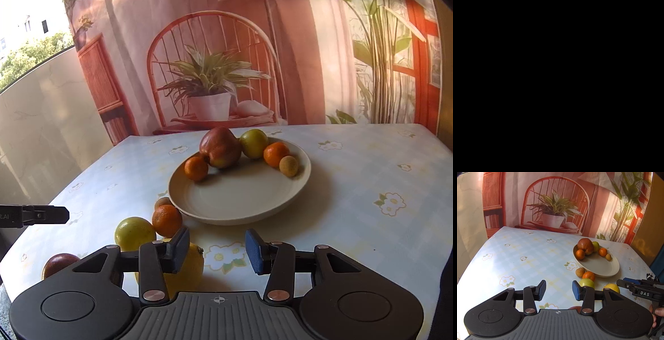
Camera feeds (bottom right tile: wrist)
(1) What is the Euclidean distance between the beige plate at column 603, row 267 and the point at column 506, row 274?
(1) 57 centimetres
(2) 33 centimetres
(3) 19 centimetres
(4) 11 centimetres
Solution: 2
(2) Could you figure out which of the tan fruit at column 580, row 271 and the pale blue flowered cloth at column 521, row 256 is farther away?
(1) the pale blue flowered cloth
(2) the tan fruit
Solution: 1
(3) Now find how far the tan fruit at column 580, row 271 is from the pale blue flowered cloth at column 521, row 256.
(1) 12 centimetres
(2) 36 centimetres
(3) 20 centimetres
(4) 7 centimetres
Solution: 3
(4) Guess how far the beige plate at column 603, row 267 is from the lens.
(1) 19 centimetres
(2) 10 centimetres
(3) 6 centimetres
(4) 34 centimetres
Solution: 4
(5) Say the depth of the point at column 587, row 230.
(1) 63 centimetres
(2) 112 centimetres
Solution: 1
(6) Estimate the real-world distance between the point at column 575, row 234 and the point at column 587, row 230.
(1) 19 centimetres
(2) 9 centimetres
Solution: 2
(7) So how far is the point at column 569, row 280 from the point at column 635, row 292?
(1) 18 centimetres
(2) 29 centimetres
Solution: 1
